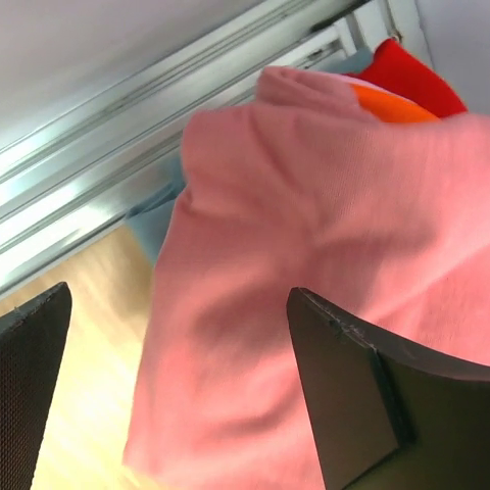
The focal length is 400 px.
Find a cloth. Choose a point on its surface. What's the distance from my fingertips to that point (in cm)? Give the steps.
Where the fingertips would meet: at (182, 296), depth ~ 14.9 cm
Cloth: at (396, 71), depth ~ 22.6 cm
Forward = object depth - fingertip depth = 22.6 - 14.9 = 7.7 cm
Right of the fingertips ~ 12.0 cm
Down from the fingertips ~ -11.8 cm
Total distance = sqrt(forward**2 + right**2 + down**2) = sqrt(7.7**2 + 12.0**2 + (-11.8)**2) = 18.5 cm
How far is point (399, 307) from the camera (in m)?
0.155
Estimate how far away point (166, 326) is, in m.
0.180
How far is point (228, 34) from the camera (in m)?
0.268
